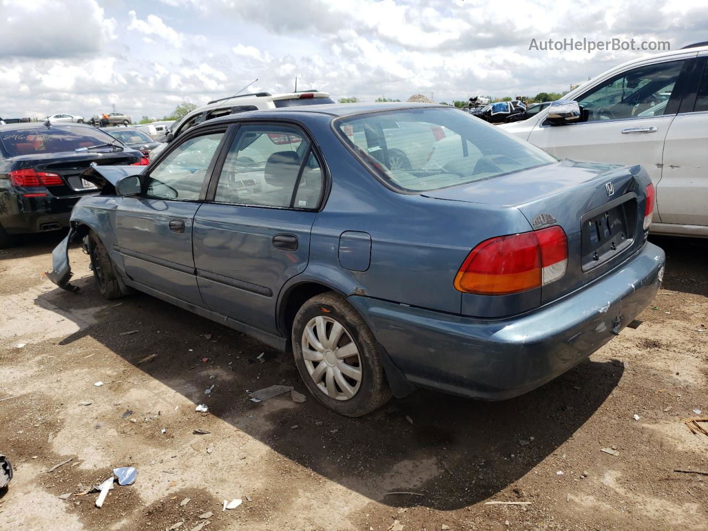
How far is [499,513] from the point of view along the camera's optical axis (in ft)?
7.96

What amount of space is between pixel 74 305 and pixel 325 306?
3569mm

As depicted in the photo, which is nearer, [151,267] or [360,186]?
[360,186]

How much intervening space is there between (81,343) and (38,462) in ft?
5.52

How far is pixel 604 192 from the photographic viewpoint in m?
2.83

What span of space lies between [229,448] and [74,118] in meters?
31.6

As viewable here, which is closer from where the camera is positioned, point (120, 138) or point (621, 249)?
point (621, 249)

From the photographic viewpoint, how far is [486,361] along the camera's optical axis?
2.40 metres

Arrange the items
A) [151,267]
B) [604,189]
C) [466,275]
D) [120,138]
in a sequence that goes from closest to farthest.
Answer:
[466,275] < [604,189] < [151,267] < [120,138]

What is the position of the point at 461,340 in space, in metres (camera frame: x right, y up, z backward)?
(0.45, -0.32, -2.43)

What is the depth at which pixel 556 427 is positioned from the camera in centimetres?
299

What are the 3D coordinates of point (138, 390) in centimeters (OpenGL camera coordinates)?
(-141, -82, -373)

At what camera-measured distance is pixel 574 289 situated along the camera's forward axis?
2648mm

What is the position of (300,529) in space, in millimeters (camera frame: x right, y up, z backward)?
(-226, -1117, -2424)

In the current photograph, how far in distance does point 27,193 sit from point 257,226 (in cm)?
548

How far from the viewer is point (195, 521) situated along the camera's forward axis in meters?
2.51

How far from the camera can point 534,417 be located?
3090 mm

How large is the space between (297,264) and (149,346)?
195 cm

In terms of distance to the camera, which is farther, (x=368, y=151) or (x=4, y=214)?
(x=4, y=214)

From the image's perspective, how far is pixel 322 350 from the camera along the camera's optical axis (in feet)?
10.3

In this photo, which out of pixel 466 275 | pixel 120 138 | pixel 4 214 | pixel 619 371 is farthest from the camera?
pixel 120 138

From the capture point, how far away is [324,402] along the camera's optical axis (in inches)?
128

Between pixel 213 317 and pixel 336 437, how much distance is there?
4.54 ft
